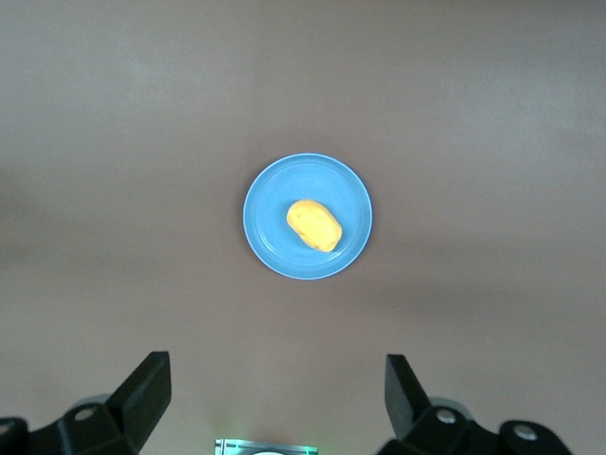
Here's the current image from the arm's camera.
To point right at the yellow potato, I need to shift 2cm right and 3cm up.
The sideways and vertical offset from the gripper's axis to the blue plate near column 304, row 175 is 1cm right and 9cm up.
The axial distance from the jaws to the yellow potato is 38cm.
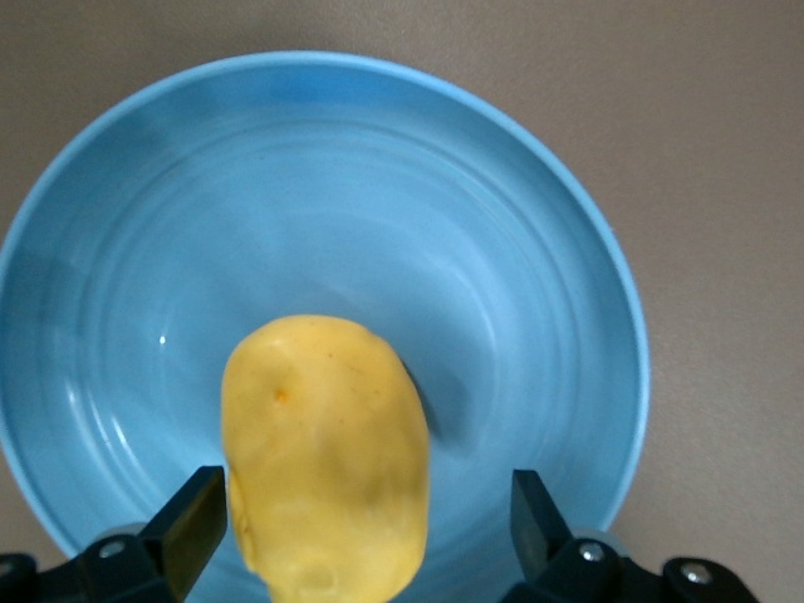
To point right at the blue plate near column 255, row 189, I need to shift 3cm left and 10cm up.
The sideways and vertical offset from the gripper's axis to the yellow potato is 1cm left and 3cm up.
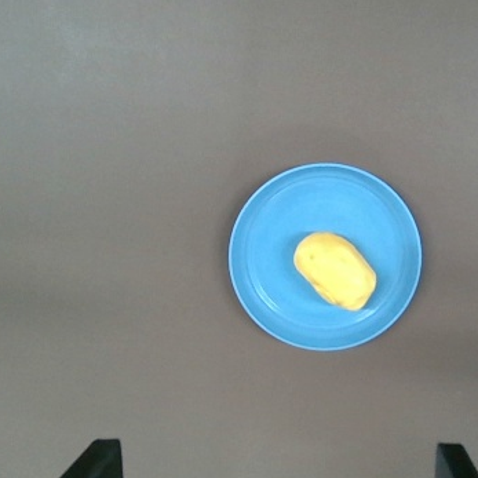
To point right at the blue plate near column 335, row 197, I need to shift 3cm right and 8cm up.
